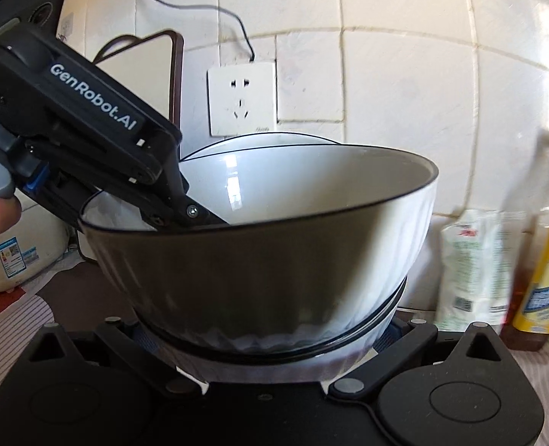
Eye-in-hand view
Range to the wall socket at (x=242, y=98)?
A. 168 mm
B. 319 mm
B. 319 mm
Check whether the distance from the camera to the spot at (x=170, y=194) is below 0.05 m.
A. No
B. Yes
A. No
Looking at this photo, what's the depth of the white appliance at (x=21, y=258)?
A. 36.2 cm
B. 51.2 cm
A. 36.2 cm
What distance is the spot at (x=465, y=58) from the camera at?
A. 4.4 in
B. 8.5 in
B. 8.5 in
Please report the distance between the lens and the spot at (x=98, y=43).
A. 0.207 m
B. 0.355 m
B. 0.355 m
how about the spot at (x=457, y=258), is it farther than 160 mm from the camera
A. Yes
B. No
A. Yes
